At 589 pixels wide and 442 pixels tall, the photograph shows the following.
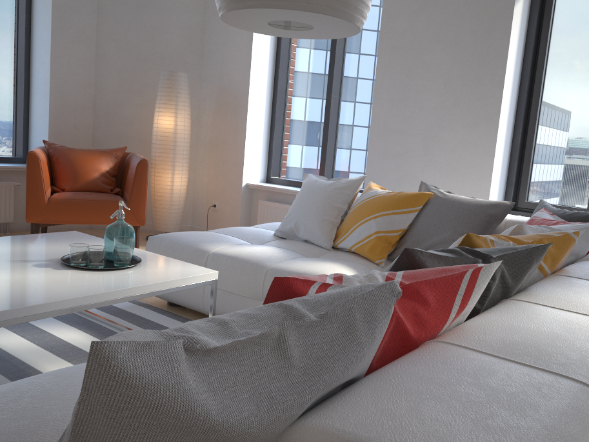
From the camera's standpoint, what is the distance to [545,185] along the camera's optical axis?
417cm

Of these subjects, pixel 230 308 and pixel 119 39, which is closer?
pixel 230 308

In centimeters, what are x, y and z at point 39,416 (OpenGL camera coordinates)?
(-52, -40, -117)

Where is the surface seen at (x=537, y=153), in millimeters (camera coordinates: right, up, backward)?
(1785, 497, -4186)

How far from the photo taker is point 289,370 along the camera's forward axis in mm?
671

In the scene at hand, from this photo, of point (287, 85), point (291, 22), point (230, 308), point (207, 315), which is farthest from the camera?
point (287, 85)

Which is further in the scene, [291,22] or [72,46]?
[72,46]

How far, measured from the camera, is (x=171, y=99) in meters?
5.09

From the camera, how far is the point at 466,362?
85 cm

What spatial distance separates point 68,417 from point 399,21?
12.6 feet

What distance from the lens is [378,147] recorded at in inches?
175

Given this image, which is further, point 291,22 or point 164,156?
point 164,156

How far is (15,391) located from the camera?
1.27m

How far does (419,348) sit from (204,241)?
241 cm

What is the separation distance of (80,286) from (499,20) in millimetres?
3207

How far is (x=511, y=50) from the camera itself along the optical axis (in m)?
3.86

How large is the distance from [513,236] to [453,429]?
1169 mm

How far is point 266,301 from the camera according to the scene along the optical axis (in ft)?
2.86

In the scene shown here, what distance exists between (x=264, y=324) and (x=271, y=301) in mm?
169

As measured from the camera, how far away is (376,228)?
3.07m

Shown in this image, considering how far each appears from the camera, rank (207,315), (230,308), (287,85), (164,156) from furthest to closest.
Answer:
1. (287,85)
2. (164,156)
3. (207,315)
4. (230,308)

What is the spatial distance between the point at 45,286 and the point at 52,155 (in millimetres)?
2981

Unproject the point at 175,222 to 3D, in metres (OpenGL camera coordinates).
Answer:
(-1.10, -0.01, -5.31)
